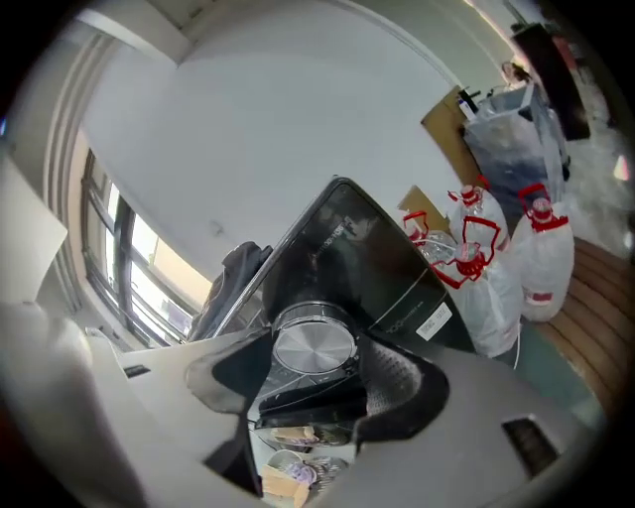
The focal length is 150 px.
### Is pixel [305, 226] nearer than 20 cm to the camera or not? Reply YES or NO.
YES

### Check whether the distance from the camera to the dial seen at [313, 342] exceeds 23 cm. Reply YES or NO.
NO

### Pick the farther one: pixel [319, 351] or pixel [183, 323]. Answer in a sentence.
My answer is pixel [183, 323].

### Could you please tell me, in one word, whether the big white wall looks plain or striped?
Plain

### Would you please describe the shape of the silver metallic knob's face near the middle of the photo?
The face of the silver knob is round.

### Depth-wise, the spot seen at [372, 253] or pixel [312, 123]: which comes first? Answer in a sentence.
That would be the spot seen at [372, 253].

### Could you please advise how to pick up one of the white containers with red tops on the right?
Please grasp it by the red handle at the top and lift it slowly, keeping it upright.

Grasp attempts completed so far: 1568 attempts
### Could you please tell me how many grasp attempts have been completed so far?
1568 attempts

